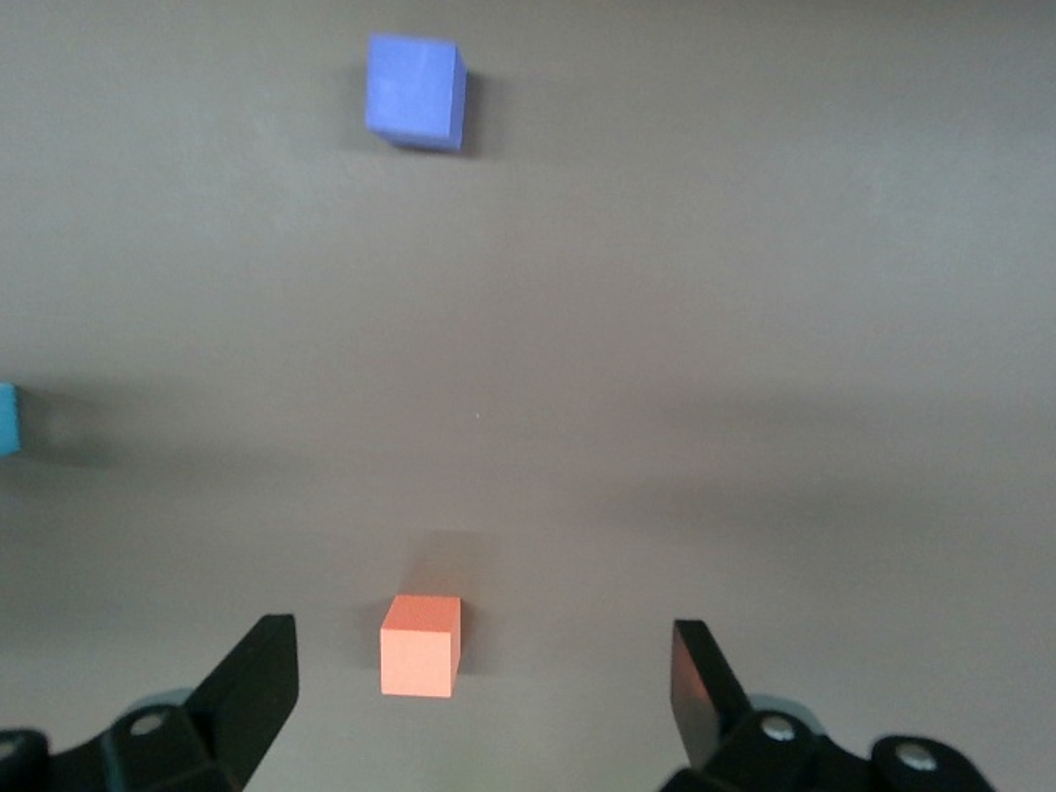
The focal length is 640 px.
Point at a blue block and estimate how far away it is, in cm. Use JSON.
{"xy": [416, 75], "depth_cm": 43.7}
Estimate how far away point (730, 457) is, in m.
0.555
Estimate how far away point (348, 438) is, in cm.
55.9
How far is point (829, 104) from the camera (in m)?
0.490
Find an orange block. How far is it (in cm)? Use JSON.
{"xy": [423, 626], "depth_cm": 54.6}
